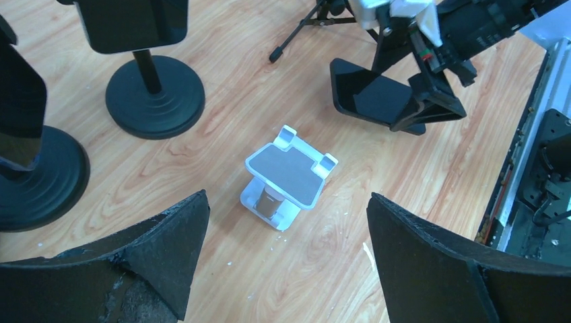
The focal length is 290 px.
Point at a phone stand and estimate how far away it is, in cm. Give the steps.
Pixel: (290, 168)
Opposite edges: (250, 155), (316, 201)
Size in the image = √((316 - 250)² + (201 - 155)²) = 80 px
Actual size ≈ 6.5 cm
Distance from the camera = focal length · actual size / size in the image = 290 · 6.5 / 80 = 23.6 cm
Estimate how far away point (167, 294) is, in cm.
9.9
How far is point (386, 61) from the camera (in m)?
0.345
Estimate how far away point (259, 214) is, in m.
0.325
